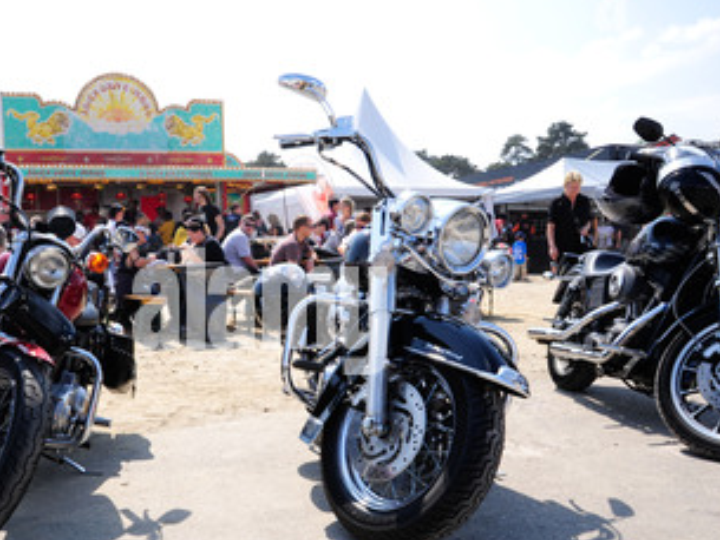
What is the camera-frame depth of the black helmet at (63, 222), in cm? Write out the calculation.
Opposite edges: (63, 206), (63, 239)
True span parallel to the image plane ≈ 17.2 cm
Span in the image = 239 - 206 = 33 px
Focal length ≈ 680 px
Depth = focal length * true span / span in the image = 680 * 17.2 / 33 = 354.4 cm
